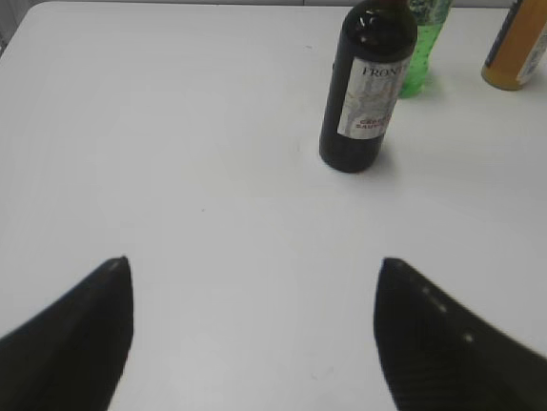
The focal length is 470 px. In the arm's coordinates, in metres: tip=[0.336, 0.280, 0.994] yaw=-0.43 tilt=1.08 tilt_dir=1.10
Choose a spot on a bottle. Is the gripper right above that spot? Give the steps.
Bottle: pixel (378, 33)
Spot straight below the gripper: below the image
Error right in the image ≈ 0.102 m
Error up in the image ≈ 0.251 m
Image right, in the arm's axes = (cos(yaw), sin(yaw)) = (cos(-0.43), sin(-0.43)) = (0.909, -0.417)
Image up, in the arm's axes = (-sin(yaw), cos(yaw)) = (0.417, 0.909)
Move = error right × image right + error up × image up = 0.102 × (0.909, -0.417) + 0.251 × (0.417, 0.909) = (0.197, 0.186) m
Goal = tip + move = (0.336, 0.280) + (0.197, 0.186) = (0.533, 0.466) m
Length of the move = √(0.197² + 0.186²) = 0.271 m
Lined up (within 0.02 m)? 0.271 ≥ 0.02, so no
